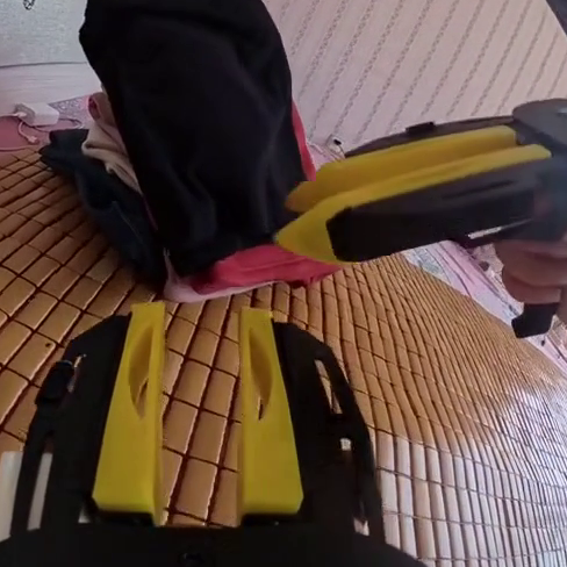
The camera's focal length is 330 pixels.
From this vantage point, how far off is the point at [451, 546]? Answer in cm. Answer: 22.6 centimetres
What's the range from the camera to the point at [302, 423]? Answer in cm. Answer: 7.8 centimetres
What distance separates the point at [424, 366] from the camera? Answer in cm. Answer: 43.8 centimetres
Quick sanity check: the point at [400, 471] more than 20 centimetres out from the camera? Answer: Yes
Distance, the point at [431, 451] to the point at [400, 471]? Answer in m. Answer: 0.065 metres
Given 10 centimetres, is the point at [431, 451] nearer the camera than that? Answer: No
